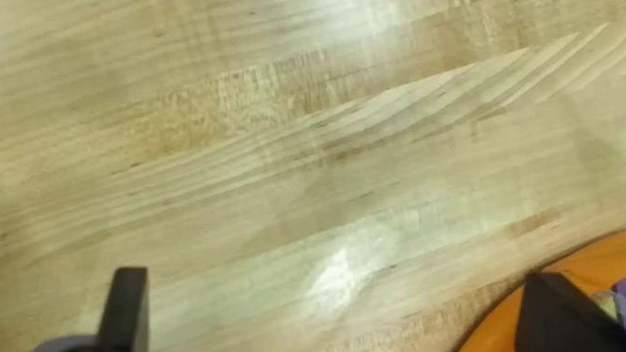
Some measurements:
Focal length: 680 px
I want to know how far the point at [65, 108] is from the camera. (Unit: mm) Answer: Roughly 258 millimetres.
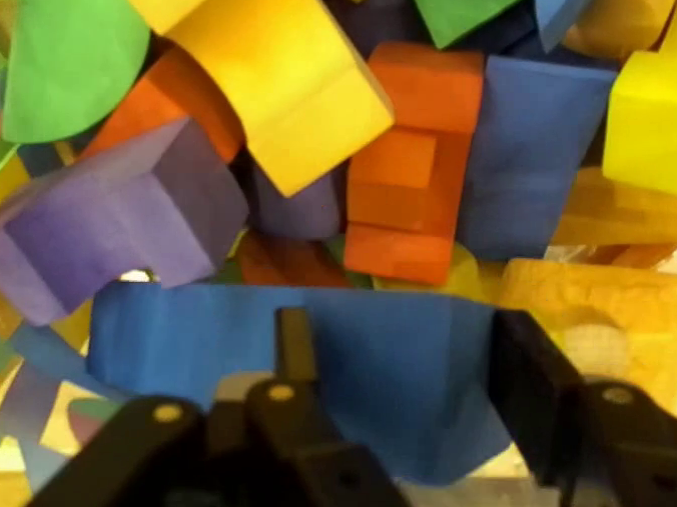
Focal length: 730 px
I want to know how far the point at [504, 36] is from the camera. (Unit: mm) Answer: Roughly 234 millimetres.
